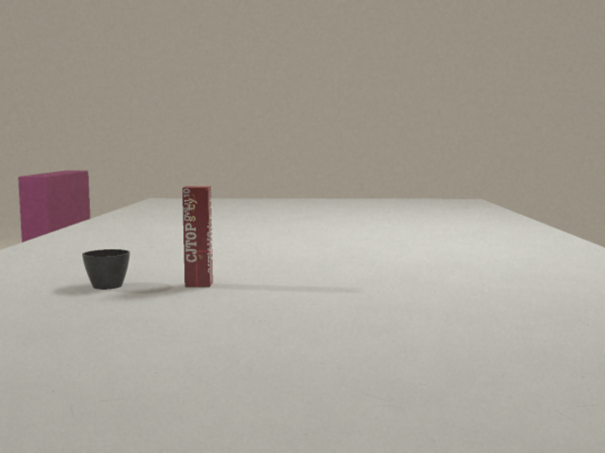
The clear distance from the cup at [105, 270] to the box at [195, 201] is 55 mm.
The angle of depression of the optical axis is 8 degrees.
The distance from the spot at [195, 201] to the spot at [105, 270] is 108 mm.
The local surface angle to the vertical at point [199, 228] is 0 degrees.
